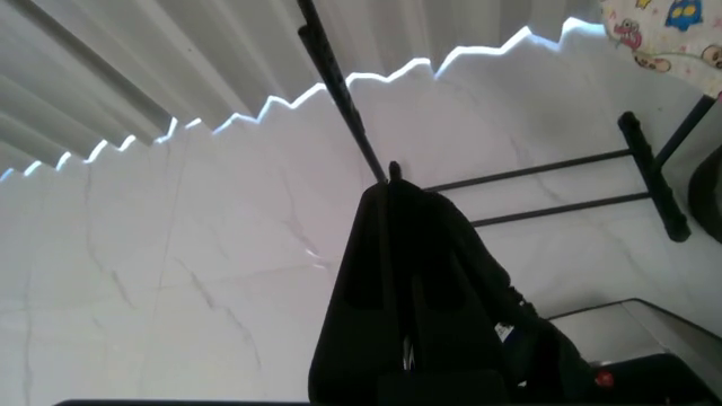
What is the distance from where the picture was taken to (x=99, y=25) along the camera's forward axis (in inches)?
44.80

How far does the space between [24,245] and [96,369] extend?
28.59 inches

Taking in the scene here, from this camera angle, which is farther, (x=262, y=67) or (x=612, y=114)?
(x=262, y=67)

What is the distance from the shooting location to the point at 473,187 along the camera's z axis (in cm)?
114.6

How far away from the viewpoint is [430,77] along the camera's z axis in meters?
1.347

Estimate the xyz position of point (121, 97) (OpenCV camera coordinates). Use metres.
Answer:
(-0.915, -0.410, 1.400)

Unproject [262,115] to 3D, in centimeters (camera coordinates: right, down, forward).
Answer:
(-39.0, -35.8, 148.4)

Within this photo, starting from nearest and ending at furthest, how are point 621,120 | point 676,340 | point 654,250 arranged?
point 676,340
point 654,250
point 621,120

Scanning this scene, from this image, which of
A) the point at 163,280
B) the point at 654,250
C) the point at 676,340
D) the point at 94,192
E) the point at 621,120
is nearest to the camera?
the point at 676,340

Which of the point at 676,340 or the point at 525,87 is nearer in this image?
the point at 676,340

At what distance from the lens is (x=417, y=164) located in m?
1.231

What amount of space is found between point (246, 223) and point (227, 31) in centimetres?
65.5

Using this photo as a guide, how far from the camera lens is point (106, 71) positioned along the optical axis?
4.371ft

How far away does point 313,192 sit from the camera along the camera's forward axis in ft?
4.223

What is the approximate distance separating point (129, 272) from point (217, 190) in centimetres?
45.0

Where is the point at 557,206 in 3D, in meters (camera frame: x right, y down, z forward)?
(0.574, 0.009, 1.051)

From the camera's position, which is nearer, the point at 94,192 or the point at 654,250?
the point at 654,250

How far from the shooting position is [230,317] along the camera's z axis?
3.903ft

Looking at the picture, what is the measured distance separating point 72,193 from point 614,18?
1.965 meters

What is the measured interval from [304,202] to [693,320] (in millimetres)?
1105

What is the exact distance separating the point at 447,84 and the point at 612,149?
56.3 centimetres

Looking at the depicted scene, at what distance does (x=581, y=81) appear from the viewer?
118.4 centimetres

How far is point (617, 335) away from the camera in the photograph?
688mm
